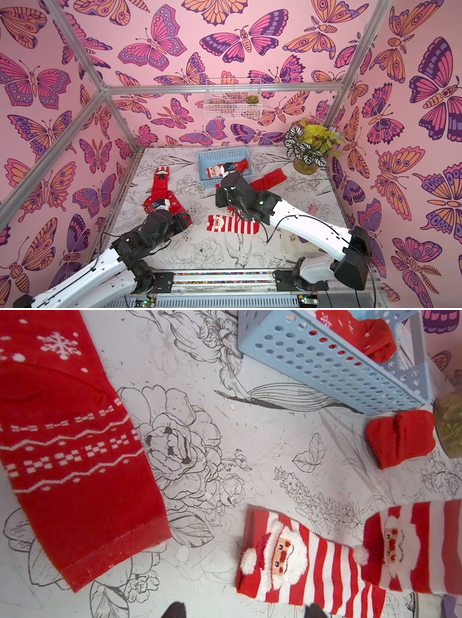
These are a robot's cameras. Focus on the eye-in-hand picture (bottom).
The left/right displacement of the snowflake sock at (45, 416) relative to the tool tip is 13 centimeters left.
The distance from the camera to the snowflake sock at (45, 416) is 17 centimeters.
